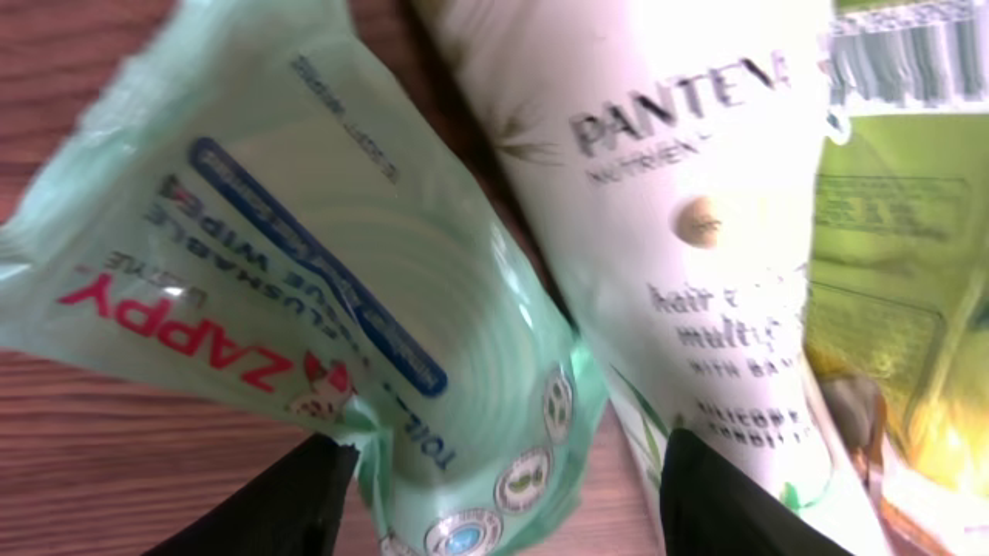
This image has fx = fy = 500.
Projected onto the approach axis, the distance from the fingertips to the barcode at 907,47 comes to 11 mm.
With respect to the gripper tips, the lateral displacement of the packet at 263,260 is 35 mm left.
For a straight-on approach to the barcode at 907,47, shift the end effector 62 mm right and 71 mm up.
The camera sees the packet at 263,260 at a depth of 78 mm.
